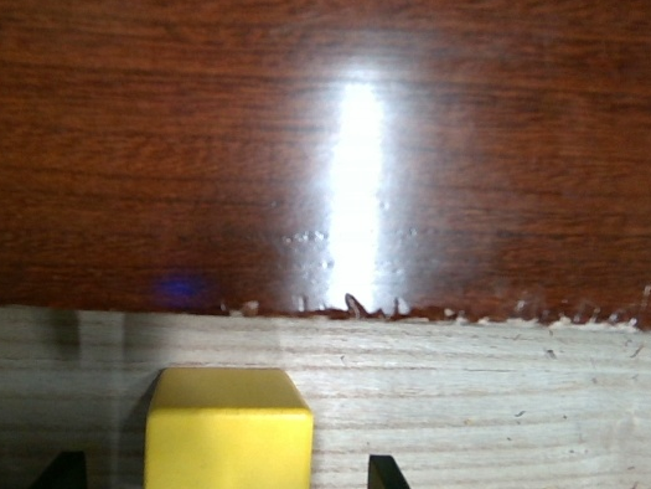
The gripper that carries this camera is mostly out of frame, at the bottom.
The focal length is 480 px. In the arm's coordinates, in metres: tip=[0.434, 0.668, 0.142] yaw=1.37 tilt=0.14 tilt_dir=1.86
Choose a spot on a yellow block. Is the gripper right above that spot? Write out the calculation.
Yellow block: pixel (228, 442)
Going straight down, the gripper lands at: (231, 467)
Offset right in the picture ≈ -0.002 m
Offset up in the picture ≈ 0.016 m
Picture right, in the arm's axes = (cos(yaw), sin(yaw)) = (cos(1.37), sin(1.37)) = (0.199, 0.980)
Picture up, in the arm's axes = (-sin(yaw), cos(yaw)) = (-0.980, 0.199)
Move = offset right × picture right + offset up × picture up = -0.002 × (0.199, 0.980) + 0.016 × (-0.980, 0.199) = (-0.016, 0.001) m
New position = tip + move = (0.434, 0.668) + (-0.016, 0.001) = (0.418, 0.669) m
Distance to move = √((-0.016)² + 0.001²) = 0.016 m
Lined up (within 0.02 m)? 0.016 < 0.02, so yes
